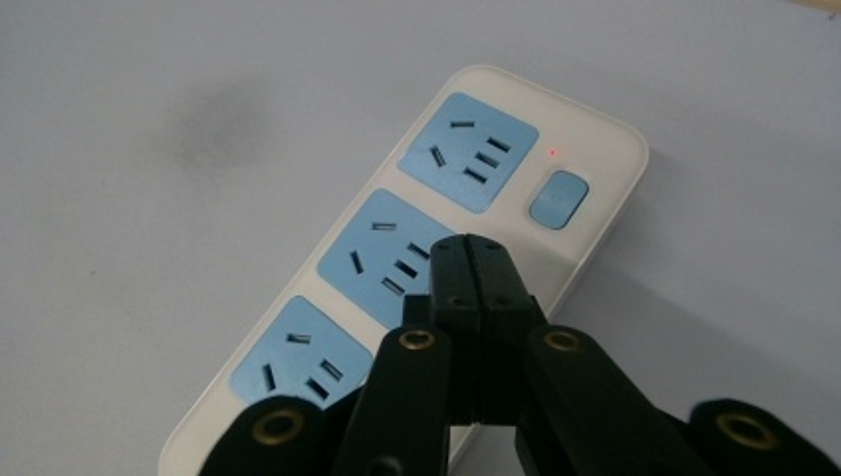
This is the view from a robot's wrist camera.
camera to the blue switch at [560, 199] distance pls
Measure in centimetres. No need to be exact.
Maybe 12 centimetres.

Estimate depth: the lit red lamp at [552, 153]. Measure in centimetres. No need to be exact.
The camera is 13 centimetres from the lit red lamp at [552, 153].

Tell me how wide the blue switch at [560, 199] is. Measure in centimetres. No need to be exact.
Maybe 1 centimetre.

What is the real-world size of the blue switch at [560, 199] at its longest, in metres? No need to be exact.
0.02 metres end to end.

